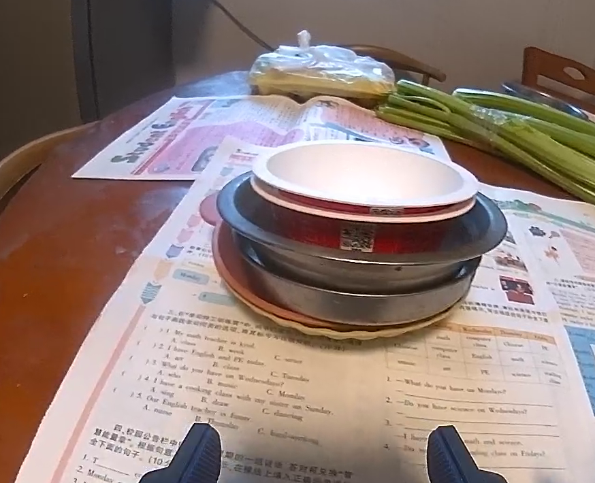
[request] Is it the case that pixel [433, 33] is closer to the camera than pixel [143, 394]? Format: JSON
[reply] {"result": false}
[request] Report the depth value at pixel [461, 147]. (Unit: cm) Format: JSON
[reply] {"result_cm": 49.2}
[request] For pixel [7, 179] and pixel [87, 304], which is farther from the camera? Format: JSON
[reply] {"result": "pixel [7, 179]"}
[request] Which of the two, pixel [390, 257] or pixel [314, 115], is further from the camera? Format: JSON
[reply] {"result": "pixel [314, 115]"}
